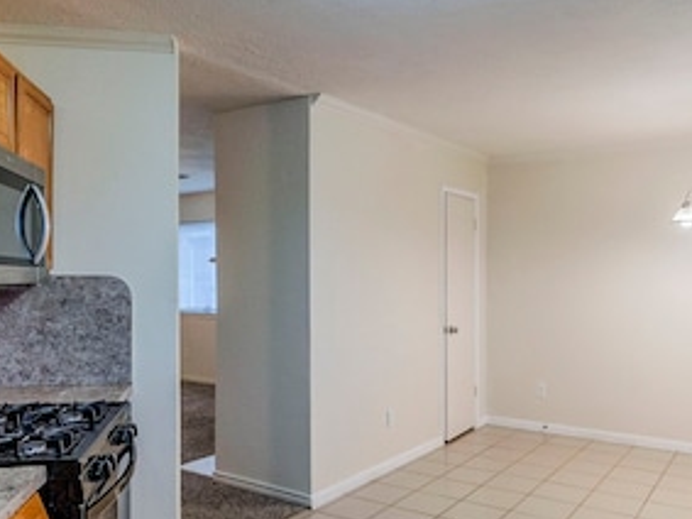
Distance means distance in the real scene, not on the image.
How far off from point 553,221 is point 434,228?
1162mm

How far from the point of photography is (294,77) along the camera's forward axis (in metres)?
3.36

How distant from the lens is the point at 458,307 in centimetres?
527

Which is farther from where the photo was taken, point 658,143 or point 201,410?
point 201,410

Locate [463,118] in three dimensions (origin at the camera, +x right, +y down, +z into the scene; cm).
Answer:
(80, -95, 427)

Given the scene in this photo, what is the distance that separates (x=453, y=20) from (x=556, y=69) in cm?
88

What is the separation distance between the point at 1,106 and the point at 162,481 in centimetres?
165

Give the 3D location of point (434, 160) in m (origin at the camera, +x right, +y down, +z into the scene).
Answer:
(0.70, -0.77, 4.95)

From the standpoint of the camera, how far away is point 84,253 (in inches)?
109

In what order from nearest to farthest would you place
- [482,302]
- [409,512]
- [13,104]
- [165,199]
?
[13,104] → [165,199] → [409,512] → [482,302]

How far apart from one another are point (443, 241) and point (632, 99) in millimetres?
1814

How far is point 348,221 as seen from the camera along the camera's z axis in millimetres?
4006

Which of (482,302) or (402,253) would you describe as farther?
(482,302)

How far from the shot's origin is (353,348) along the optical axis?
4.03m

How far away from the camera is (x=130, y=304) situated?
2.77 meters

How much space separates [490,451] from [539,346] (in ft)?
3.56

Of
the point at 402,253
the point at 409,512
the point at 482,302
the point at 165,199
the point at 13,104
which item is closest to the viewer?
the point at 13,104

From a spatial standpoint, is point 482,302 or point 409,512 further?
point 482,302

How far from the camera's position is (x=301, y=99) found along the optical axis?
147 inches

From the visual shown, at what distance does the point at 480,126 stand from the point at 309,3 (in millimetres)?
2306

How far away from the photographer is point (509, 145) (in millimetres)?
5140

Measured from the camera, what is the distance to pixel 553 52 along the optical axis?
2.96m

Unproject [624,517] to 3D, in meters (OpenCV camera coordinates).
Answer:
(1.58, 1.45, 3.54)
